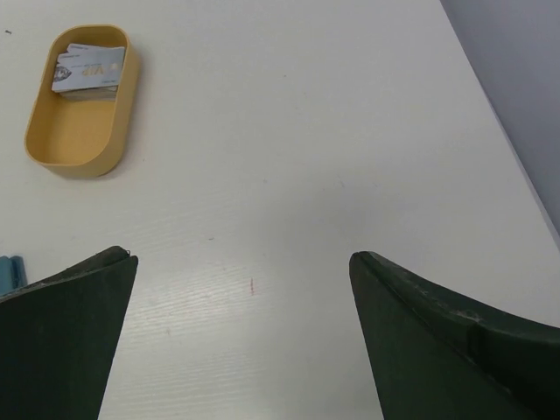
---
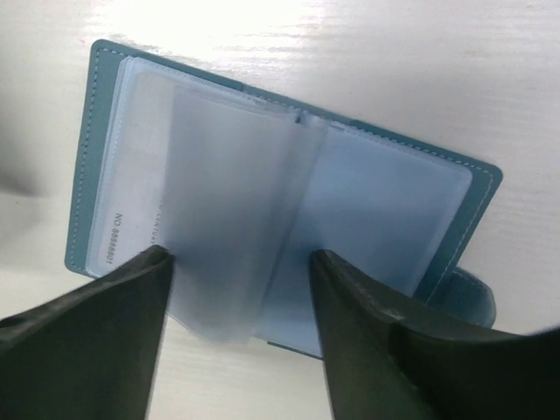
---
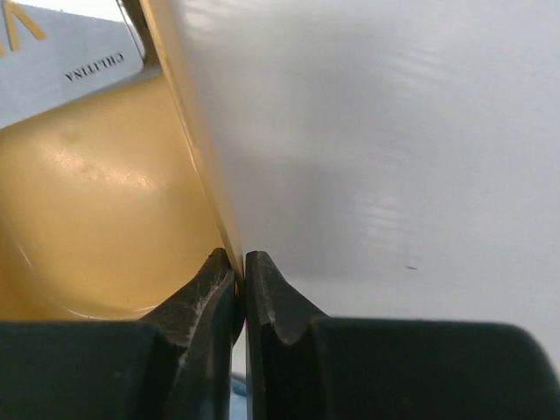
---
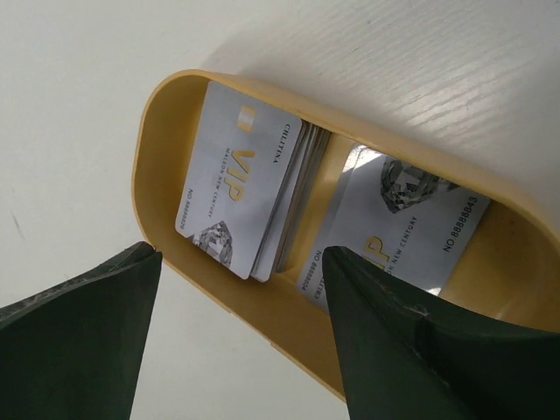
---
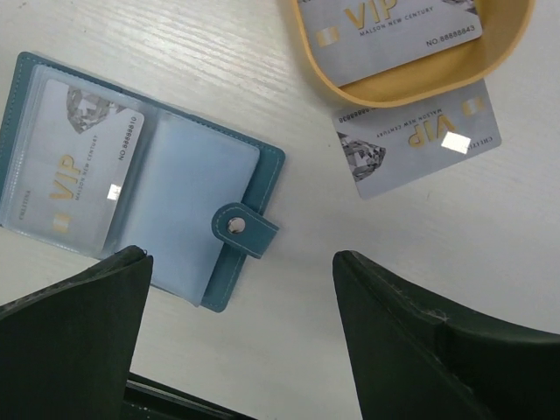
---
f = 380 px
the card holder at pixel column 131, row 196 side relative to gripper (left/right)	left
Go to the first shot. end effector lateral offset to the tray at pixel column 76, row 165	180 millimeters to the left
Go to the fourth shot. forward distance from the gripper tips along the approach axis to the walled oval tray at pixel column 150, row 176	63 millimeters
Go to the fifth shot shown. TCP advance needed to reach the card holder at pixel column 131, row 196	60 millimeters
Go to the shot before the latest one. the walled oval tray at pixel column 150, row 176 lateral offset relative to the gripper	50 millimeters to the left
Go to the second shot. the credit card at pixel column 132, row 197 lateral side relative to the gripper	left
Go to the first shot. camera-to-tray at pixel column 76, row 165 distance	404 millimeters
